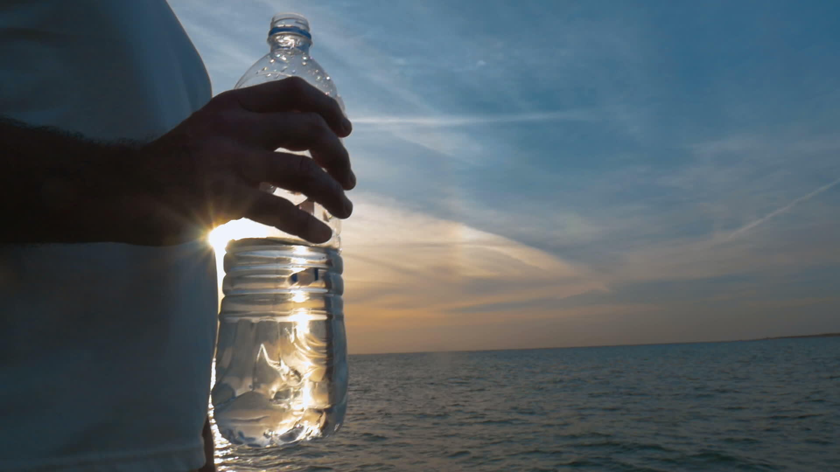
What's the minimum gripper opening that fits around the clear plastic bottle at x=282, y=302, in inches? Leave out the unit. 3.1
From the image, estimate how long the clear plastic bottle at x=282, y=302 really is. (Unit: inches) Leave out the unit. 11.4
